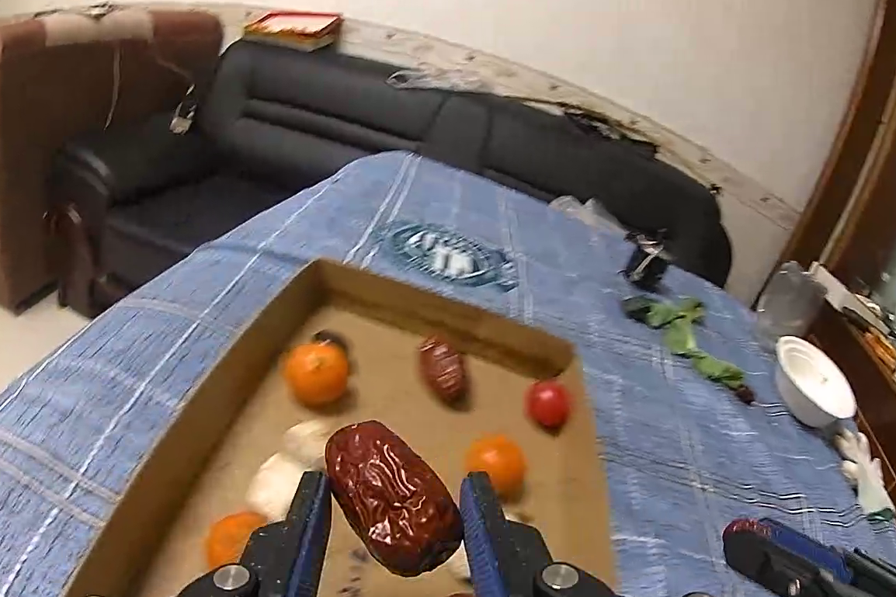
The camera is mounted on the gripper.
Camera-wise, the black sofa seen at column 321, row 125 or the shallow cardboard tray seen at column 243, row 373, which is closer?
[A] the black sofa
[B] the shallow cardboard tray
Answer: [B] the shallow cardboard tray
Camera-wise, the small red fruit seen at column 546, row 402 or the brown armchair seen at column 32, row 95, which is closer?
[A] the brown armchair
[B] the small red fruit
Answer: [B] the small red fruit
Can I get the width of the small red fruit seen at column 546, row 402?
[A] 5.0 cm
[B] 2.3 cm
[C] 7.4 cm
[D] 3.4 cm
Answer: [D] 3.4 cm
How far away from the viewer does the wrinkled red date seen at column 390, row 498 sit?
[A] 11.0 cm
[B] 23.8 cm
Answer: [A] 11.0 cm
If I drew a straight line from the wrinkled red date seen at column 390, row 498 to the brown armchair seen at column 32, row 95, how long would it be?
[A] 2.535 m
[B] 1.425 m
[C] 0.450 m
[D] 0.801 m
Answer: [B] 1.425 m
